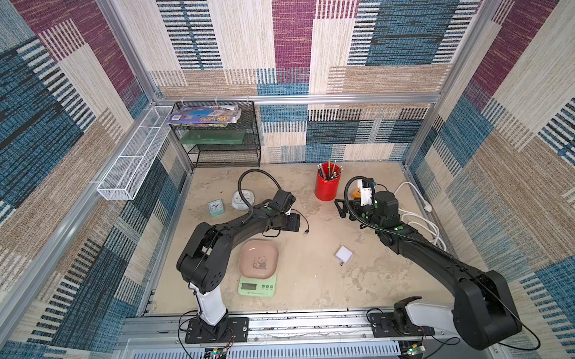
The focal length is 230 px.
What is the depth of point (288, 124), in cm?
108.4
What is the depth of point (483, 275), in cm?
44.6
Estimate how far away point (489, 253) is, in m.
0.765
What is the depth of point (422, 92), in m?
0.961
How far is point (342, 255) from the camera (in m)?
0.896
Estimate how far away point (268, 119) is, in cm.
105.8
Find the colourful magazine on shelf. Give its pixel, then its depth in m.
(206, 114), 0.843 m
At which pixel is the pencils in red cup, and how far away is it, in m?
(328, 173), 1.036 m
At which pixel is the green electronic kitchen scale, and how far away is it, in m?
(267, 286), 0.818 m
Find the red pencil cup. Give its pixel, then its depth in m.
(325, 192), 1.037 m
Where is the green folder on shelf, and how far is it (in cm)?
(191, 136), 101.3 cm
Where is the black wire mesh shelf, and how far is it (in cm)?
(237, 142), 96.2 cm
